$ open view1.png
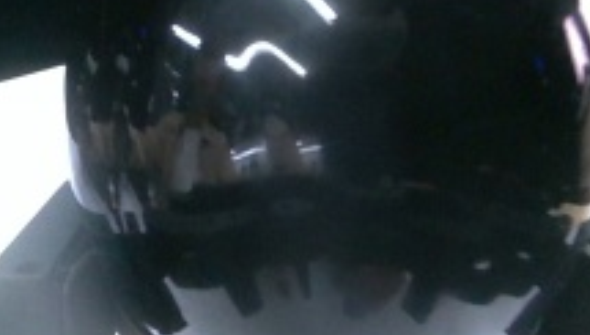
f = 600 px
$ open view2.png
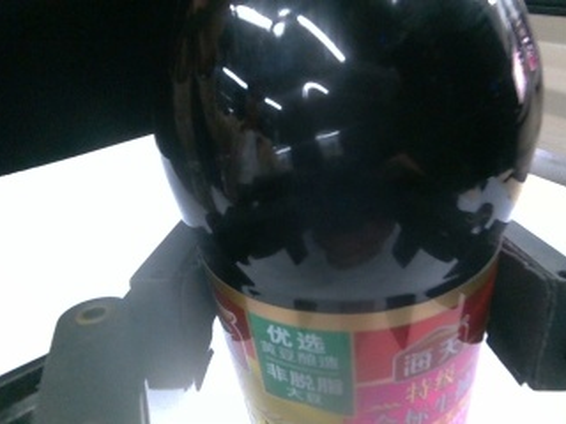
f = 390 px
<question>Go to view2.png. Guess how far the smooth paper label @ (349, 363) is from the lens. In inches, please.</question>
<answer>~2.6 in</answer>
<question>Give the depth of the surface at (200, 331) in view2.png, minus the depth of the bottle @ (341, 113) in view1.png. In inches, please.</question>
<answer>1.1 in</answer>
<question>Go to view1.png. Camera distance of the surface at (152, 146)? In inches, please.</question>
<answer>~2.5 in</answer>
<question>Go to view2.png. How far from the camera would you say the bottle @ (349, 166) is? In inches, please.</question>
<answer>~2.1 in</answer>
